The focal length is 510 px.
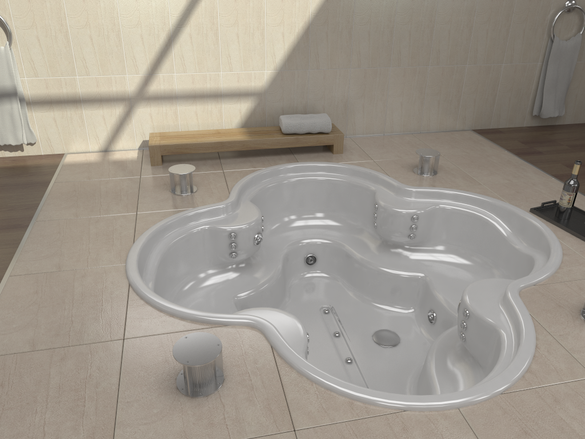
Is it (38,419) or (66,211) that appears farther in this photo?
(66,211)

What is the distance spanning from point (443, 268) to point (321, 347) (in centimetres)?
86

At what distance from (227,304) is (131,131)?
1.53m

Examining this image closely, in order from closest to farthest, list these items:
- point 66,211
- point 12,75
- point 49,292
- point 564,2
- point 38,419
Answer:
point 38,419 < point 49,292 < point 66,211 < point 12,75 < point 564,2

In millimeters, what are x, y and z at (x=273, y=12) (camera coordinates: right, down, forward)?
(-121, -1344, 3297)

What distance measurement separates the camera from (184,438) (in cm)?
141

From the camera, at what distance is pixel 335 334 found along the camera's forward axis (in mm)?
2782

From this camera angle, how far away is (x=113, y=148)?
346 centimetres

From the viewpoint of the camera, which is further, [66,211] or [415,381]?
[66,211]

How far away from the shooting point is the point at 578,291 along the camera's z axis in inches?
81.6

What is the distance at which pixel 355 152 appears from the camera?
350 centimetres

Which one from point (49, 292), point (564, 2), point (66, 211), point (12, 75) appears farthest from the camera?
point (564, 2)

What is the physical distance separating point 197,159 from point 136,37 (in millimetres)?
845

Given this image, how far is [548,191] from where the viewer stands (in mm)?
2963

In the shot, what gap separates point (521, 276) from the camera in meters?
2.60

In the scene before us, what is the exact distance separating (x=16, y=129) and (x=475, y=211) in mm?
2837

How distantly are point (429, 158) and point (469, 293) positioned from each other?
3.95ft

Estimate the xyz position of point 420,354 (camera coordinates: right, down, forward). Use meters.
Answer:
(0.67, 0.71, 2.65)

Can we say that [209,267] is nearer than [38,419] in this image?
No

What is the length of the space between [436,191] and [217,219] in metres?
1.26

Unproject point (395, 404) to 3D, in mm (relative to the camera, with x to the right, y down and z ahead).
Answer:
(306, 552, 1514)

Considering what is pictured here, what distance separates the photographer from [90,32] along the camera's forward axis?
123 inches

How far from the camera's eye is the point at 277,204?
3233 mm
